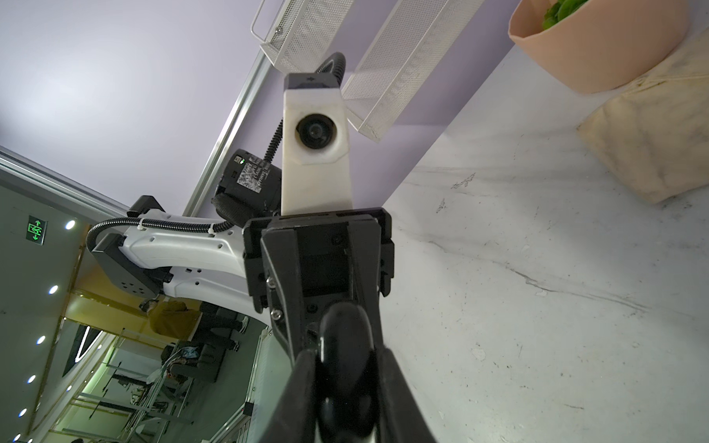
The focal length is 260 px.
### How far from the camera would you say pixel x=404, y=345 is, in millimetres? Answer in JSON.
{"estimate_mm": 414}

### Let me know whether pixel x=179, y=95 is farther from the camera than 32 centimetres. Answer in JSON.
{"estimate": true}

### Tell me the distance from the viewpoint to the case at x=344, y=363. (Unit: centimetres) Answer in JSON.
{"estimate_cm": 8.4}

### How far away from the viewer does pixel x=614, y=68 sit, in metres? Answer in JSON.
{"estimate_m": 0.300}

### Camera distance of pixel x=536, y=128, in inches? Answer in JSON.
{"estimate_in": 15.4}

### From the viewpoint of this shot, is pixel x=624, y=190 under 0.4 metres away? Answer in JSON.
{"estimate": true}

